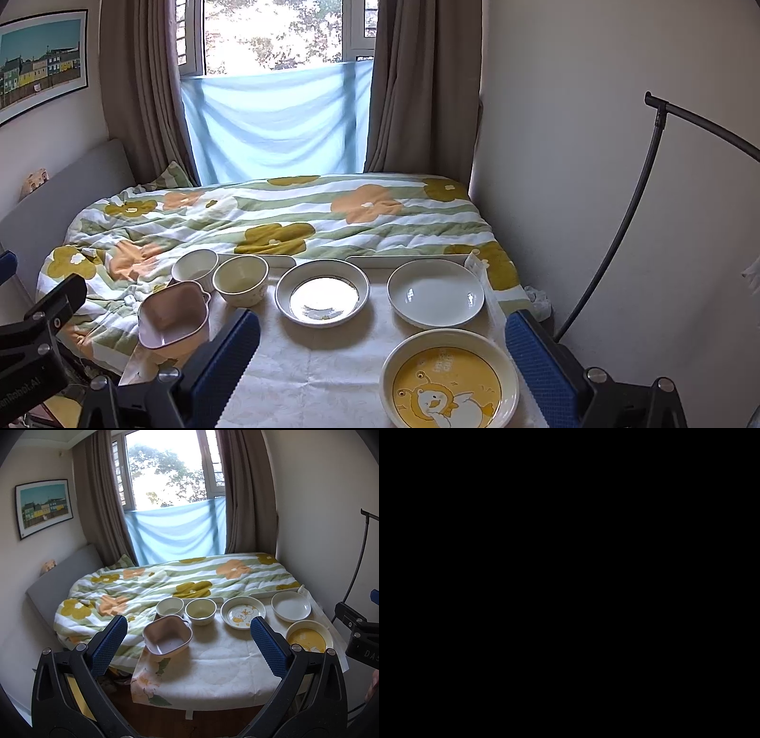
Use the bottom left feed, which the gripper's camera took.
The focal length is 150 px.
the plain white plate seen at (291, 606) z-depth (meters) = 0.502
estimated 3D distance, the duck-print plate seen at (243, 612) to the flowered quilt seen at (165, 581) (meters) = 0.775
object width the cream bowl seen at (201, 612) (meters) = 0.113
